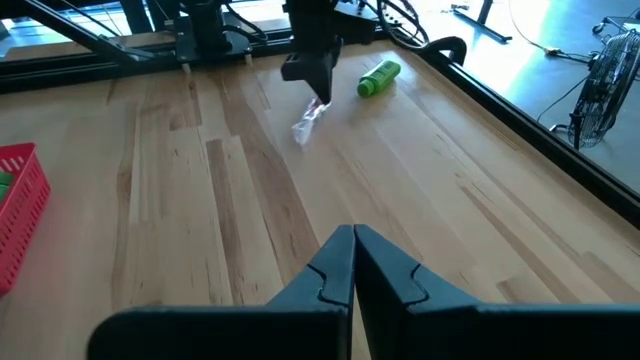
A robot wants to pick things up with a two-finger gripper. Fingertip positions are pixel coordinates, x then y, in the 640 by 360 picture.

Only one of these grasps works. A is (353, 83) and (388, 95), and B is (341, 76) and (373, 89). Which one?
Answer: A

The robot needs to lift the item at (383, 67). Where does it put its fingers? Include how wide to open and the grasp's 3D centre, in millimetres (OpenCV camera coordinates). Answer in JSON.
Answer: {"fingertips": [[355, 78], [396, 93]], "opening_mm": 78, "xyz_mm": [79, -151, 521]}

